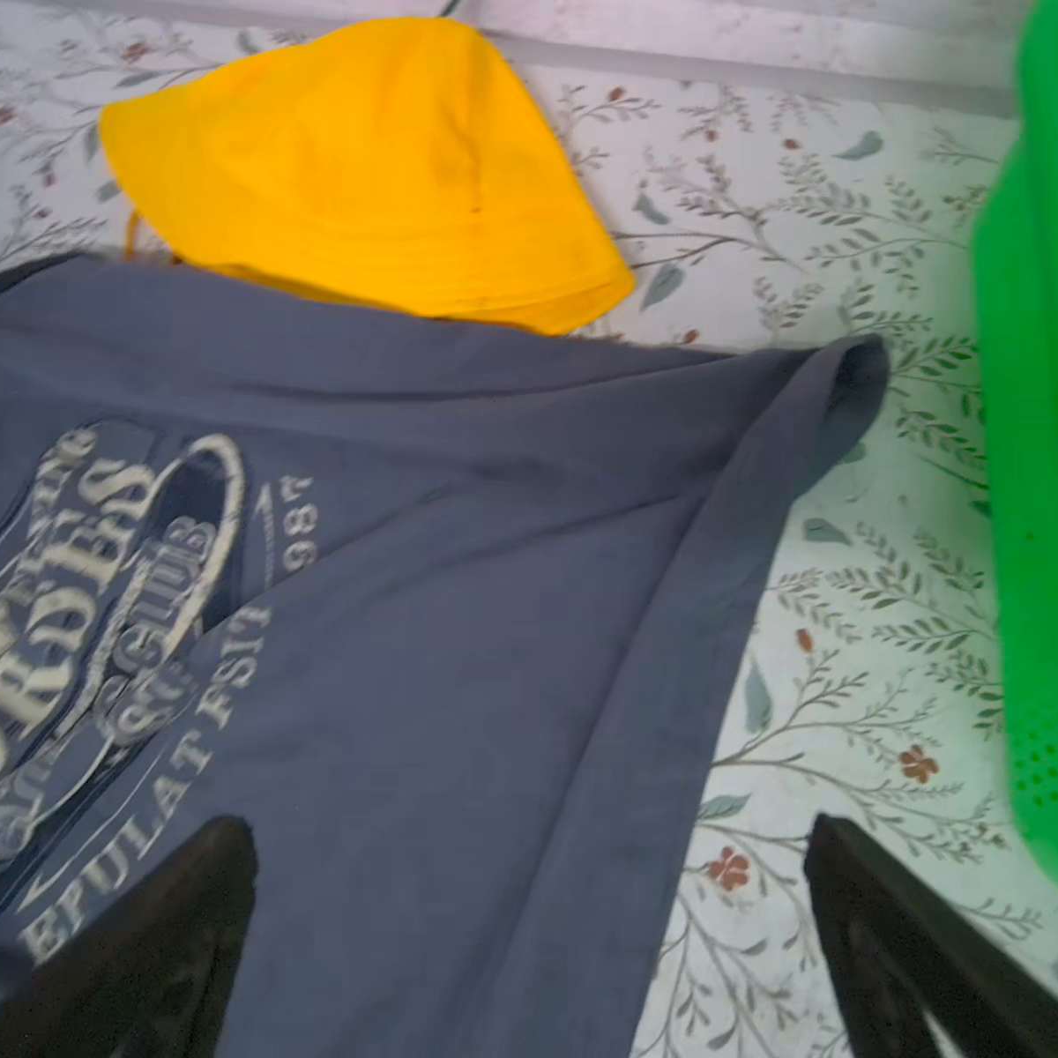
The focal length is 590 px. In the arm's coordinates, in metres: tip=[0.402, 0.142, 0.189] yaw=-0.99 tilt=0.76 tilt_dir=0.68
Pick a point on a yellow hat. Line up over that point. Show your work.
Yellow hat: pixel (354, 167)
Going straight down, the gripper lands at: (568, 753)
Error right in the image ≈ -0.108 m
Error up in the image ≈ 0.285 m
Image right, in the arm's axes = (cos(yaw), sin(yaw)) = (cos(-0.99), sin(-0.99)) = (0.549, -0.836)
Image up, in the arm's axes = (-sin(yaw), cos(yaw)) = (0.836, 0.549)
Move = error right · image right + error up · image up = -0.108 · (0.549, -0.836) + 0.285 · (0.836, 0.549) = (0.179, 0.247) m
Target = tip + move = (0.402, 0.142) + (0.179, 0.247) = (0.581, 0.389) m
Distance to move = √(0.179² + 0.247²) = 0.305 m
Already lined up (within 0.02 m)? 0.305 ≥ 0.02, so no
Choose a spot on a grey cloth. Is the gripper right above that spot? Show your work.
Grey cloth: pixel (207, 545)
Going straight down, the gripper lands at: (568, 753)
Error right in the image ≈ -0.182 m
Error up in the image ≈ 0.094 m
Image right, in the arm's axes = (cos(yaw), sin(yaw)) = (cos(-0.99), sin(-0.99)) = (0.549, -0.836)
Image up, in the arm's axes = (-sin(yaw), cos(yaw)) = (0.836, 0.549)
Move = error right · image right + error up · image up = -0.182 · (0.549, -0.836) + 0.094 · (0.836, 0.549) = (-0.021, 0.204) m
Target = tip + move = (0.402, 0.142) + (-0.021, 0.204) = (0.381, 0.346) m
Distance to move = √((-0.021)² + 0.204²) = 0.205 m
Lined up (within 0.02 m)? 0.205 ≥ 0.02, so no
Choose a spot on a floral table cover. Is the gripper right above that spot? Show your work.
Floral table cover: pixel (789, 211)
Going straight down, the gripper lands at: (568, 753)
Error right in the image ≈ 0.127 m
Error up in the image ≈ 0.257 m
Image right, in the arm's axes = (cos(yaw), sin(yaw)) = (cos(-0.99), sin(-0.99)) = (0.549, -0.836)
Image up, in the arm's axes = (-sin(yaw), cos(yaw)) = (0.836, 0.549)
Move = error right · image right + error up · image up = 0.127 · (0.549, -0.836) + 0.257 · (0.836, 0.549) = (0.285, 0.035) m
Target = tip + move = (0.402, 0.142) + (0.285, 0.035) = (0.687, 0.177) m
Distance to move = √(0.285² + 0.035²) = 0.287 m
Lined up (within 0.02 m)? 0.287 ≥ 0.02, so no
